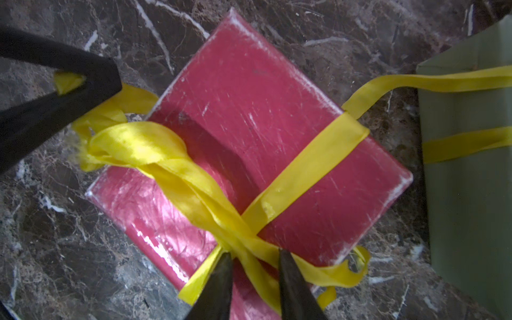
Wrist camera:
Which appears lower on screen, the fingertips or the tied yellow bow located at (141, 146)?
The fingertips are lower in the image.

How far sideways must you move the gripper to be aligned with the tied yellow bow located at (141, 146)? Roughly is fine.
Should be 5 cm to the left.

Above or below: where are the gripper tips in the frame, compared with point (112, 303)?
The gripper tips appear above point (112, 303) in the frame.

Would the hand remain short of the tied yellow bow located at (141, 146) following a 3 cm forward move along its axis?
nope

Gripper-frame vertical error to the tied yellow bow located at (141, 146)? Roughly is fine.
It's 6 cm up.

